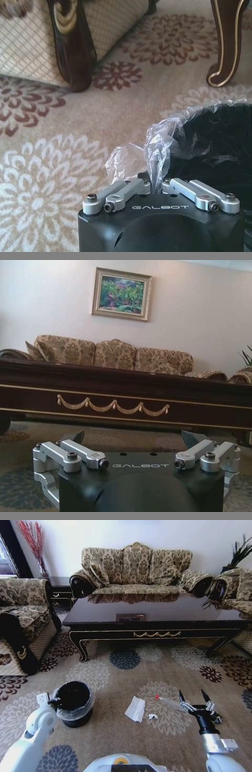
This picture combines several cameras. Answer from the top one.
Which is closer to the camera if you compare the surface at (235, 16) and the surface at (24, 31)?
the surface at (235, 16)

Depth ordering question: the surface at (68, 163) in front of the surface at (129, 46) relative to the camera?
yes

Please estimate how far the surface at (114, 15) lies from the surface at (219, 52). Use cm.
46.7 cm

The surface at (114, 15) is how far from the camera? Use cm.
86.2 cm

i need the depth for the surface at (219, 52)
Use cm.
63.3 cm

